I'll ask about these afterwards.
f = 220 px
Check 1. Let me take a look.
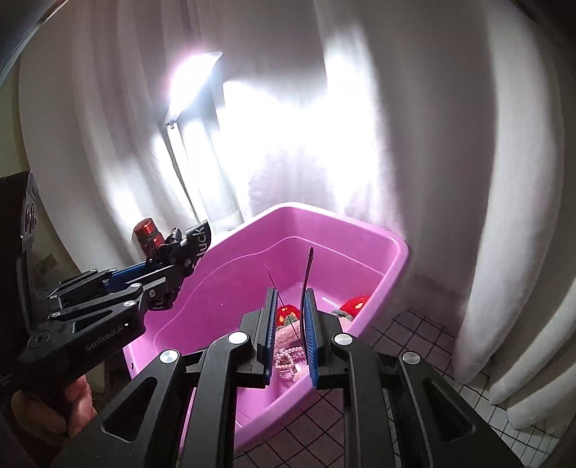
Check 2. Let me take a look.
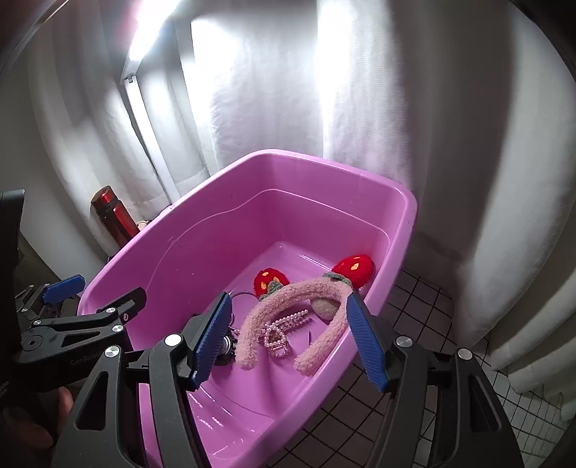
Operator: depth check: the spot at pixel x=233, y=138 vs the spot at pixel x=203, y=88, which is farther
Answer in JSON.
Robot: {"value": "spot at pixel x=233, y=138"}
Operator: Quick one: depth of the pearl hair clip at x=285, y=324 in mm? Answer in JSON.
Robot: {"value_mm": 309}
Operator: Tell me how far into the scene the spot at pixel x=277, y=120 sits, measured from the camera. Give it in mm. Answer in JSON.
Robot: {"value_mm": 320}
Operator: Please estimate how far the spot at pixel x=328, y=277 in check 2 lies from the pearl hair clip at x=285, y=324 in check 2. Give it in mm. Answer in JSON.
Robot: {"value_mm": 95}
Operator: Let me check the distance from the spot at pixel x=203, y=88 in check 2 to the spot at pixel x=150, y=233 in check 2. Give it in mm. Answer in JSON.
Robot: {"value_mm": 228}
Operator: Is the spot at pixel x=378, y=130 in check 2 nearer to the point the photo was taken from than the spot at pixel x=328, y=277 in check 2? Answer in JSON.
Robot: {"value": true}
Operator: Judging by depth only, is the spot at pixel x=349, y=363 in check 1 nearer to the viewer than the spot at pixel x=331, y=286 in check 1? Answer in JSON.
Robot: {"value": true}
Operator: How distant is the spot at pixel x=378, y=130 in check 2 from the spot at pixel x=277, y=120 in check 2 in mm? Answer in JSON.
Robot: {"value_mm": 186}
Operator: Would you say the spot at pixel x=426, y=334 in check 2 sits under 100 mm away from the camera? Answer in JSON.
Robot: {"value": false}
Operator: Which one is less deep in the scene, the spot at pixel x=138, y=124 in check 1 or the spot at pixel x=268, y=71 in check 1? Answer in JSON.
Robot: {"value": "spot at pixel x=268, y=71 in check 1"}
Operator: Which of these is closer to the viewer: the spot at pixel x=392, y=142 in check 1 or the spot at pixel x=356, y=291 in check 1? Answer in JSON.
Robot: {"value": "spot at pixel x=392, y=142 in check 1"}
